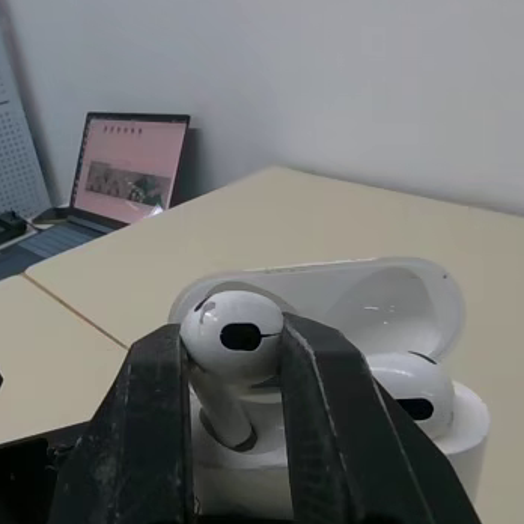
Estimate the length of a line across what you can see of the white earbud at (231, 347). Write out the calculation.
Physical span ≈ 2.7 cm
Endpoints: (231, 291), (231, 447)
Span in pixels = 447 - 291 = 156 px
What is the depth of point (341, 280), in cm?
11.1
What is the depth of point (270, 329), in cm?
9.2
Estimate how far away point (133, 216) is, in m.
0.943
